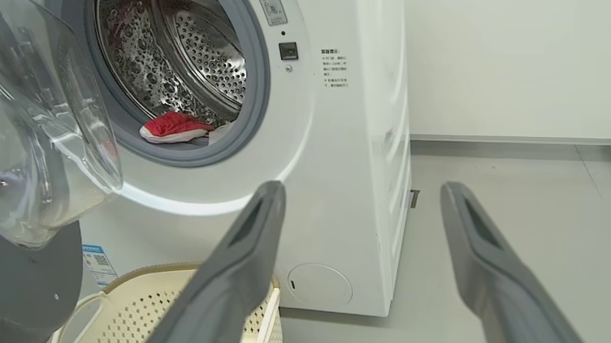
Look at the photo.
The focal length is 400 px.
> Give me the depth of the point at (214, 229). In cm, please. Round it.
62 cm
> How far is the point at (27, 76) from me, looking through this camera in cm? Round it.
37 cm
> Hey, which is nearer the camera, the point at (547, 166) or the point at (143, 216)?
the point at (143, 216)
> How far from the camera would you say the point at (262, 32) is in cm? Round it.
48 cm
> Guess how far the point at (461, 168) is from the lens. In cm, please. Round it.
104 cm
